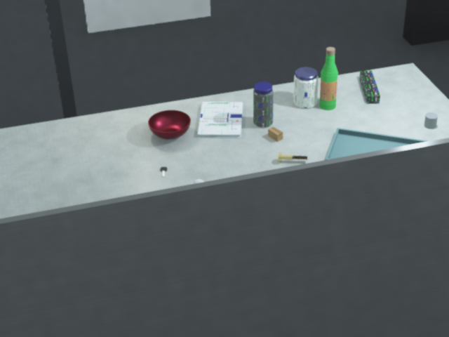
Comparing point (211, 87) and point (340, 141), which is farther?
point (211, 87)

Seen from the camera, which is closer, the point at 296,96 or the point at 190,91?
the point at 296,96

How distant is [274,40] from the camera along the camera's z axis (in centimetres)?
530.4

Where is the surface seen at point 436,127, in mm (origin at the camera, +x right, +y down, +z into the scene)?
(734, -142, 2830)

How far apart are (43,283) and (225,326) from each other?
558mm

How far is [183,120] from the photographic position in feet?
9.39

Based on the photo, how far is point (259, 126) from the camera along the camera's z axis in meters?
2.85

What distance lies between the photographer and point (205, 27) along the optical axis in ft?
18.02

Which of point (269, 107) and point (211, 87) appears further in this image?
point (211, 87)

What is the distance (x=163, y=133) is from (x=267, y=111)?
1.215ft

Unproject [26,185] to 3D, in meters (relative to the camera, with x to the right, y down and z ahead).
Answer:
(-0.636, 0.055, 2.617)

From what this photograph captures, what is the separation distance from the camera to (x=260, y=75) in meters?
4.93

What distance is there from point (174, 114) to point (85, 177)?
0.42 meters

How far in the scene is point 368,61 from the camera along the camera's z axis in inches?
198.29

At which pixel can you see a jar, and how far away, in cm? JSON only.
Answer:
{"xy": [263, 104], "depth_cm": 280.0}

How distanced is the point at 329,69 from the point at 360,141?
11.21 inches

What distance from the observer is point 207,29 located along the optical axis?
17.900 ft

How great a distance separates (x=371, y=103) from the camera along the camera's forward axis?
9.743 ft
